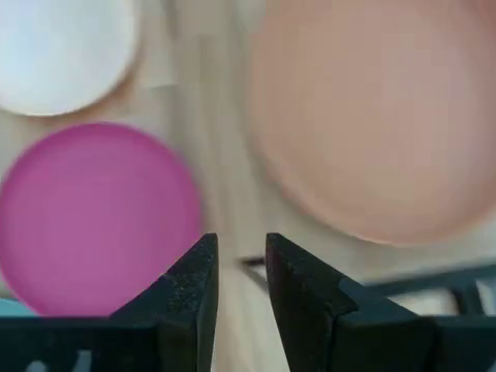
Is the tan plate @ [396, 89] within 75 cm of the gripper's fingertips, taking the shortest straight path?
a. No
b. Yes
b. Yes
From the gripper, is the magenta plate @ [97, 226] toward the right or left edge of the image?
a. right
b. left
b. left
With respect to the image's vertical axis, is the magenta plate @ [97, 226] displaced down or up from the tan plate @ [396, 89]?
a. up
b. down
b. down
